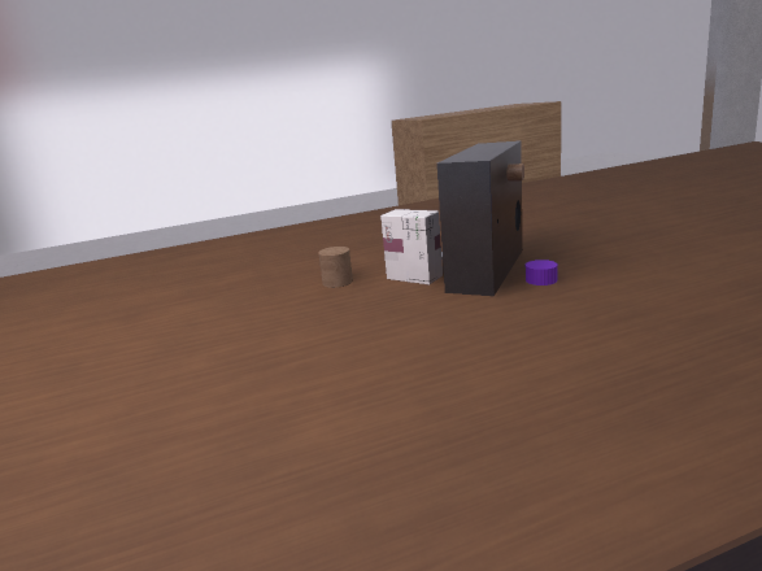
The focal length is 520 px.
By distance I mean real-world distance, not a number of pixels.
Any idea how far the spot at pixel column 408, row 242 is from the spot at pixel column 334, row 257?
4 inches.
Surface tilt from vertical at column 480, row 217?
0 deg.
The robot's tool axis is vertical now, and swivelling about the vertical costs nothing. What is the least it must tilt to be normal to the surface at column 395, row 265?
90 deg.
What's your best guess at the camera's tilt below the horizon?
20 deg.
